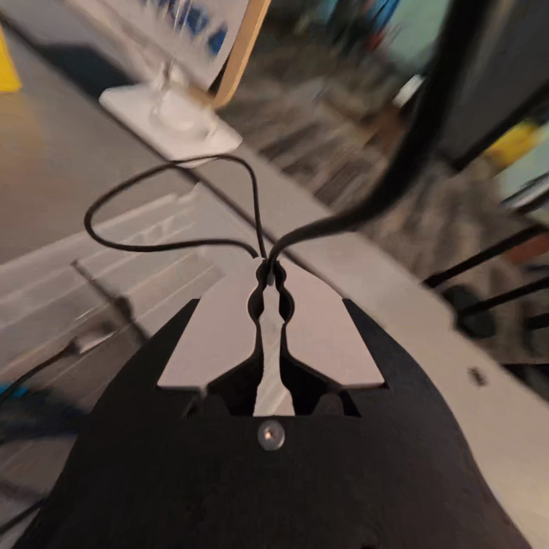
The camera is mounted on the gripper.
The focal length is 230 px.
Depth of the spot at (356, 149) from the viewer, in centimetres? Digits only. 235.9
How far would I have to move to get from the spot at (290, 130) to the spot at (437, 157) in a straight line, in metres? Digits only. 1.824
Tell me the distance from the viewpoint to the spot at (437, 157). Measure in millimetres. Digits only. 602
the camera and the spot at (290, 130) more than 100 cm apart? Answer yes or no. Yes.
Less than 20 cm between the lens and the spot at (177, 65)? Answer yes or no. No.
